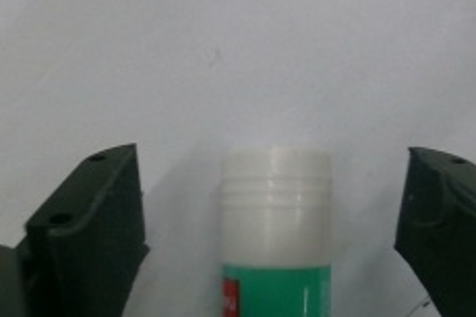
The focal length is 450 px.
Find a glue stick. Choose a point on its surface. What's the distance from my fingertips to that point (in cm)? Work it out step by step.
Where the fingertips would meet: at (262, 202), depth ~ 10.8 cm
Glue stick: at (276, 315), depth ~ 9.1 cm
Forward = object depth - fingertip depth = 9.1 - 10.8 = -1.7 cm
Right of the fingertips ~ 0.2 cm
Down from the fingertips ~ 2.4 cm
Distance = sqrt(forward**2 + right**2 + down**2) = sqrt((-1.7)**2 + 0.2**2 + 2.4**2) = 2.9 cm
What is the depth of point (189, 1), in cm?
11.7
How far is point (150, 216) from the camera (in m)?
0.117
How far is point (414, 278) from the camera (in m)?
0.116
